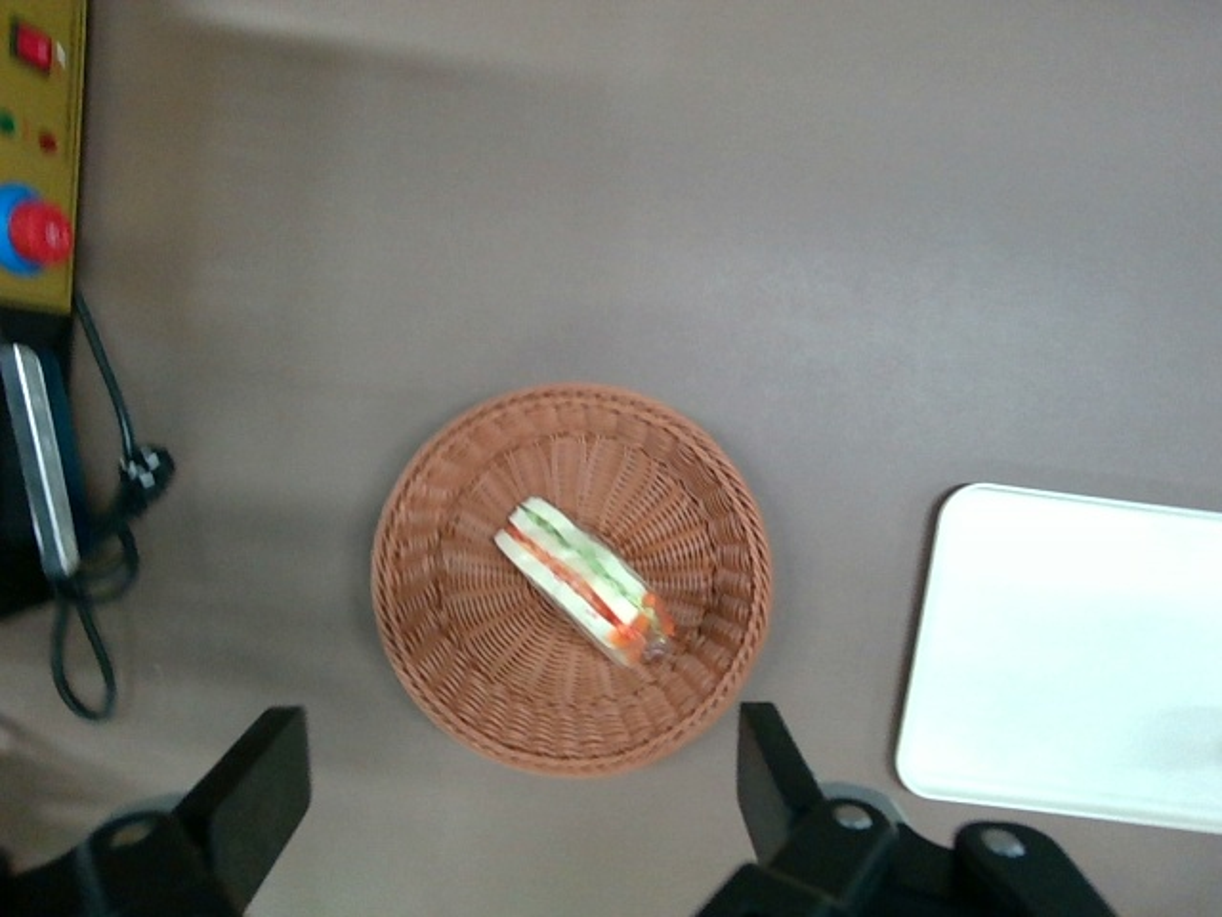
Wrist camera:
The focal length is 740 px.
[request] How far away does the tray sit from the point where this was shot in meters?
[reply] 0.604 metres.
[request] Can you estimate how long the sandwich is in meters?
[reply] 0.157 metres.
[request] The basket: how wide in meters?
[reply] 0.293 metres.
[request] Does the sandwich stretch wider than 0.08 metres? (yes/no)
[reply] No.
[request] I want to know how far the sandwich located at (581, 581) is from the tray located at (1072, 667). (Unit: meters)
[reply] 0.420 metres.
